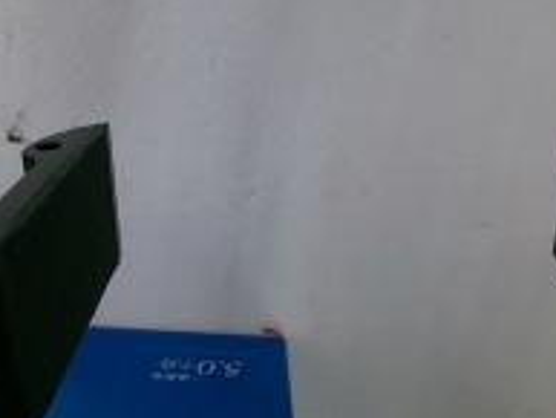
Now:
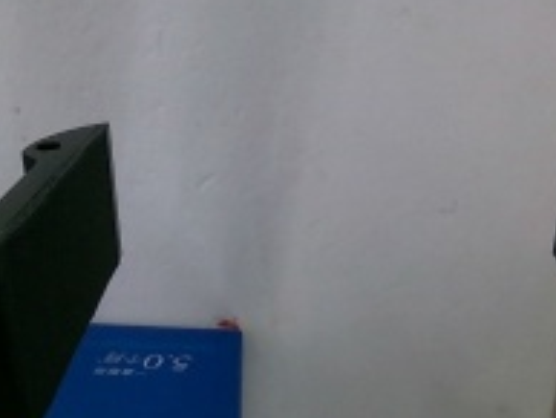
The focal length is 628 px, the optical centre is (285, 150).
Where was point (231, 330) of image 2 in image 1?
[275, 336]
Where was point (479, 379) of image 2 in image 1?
[506, 380]
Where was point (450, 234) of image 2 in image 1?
[482, 245]
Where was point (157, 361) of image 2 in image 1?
[209, 367]
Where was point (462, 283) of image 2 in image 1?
[492, 291]
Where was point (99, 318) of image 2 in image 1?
[150, 323]
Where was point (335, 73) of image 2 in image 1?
[378, 93]
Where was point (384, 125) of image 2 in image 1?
[423, 142]
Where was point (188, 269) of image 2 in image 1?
[236, 277]
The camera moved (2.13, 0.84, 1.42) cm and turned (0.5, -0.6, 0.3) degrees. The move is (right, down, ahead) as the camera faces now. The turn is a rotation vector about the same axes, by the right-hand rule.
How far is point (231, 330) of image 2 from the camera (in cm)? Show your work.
In image 1: (275, 336)
Lens distortion: small
With the camera's turn undone = (275, 336) rotated by (-0.5, 0.6, -0.3) degrees = (283, 342)
Disparity in x = 283 - 231 = 52 px
Pixels from centre = 283 - 285 = -2 px
Depth = (focal length * move right - pixels from centre * move ahead) / disparity = (628 * 2.13 - (-2) * 1.42) / 52 = (1337.64 - (-2.84)) / 52 = 1340.48 / 52 = 25.8 cm
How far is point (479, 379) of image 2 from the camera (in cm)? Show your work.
In image 1: (506, 380)
Lens distortion: small
With the camera's turn undone = (506, 380) rotated by (-0.5, 0.6, -0.3) degrees = (515, 386)
Disparity in x = 515 - 479 = 36 px
Pixels from centre = 515 - 285 = 230 px
Depth = (focal length * move right - pixels from centre * move ahead) / disparity = (628 * 2.13 - 230 * 1.42) / 36 = (1337.64 - 326.6) / 36 = 1011.04 / 36 = 28.1 cm
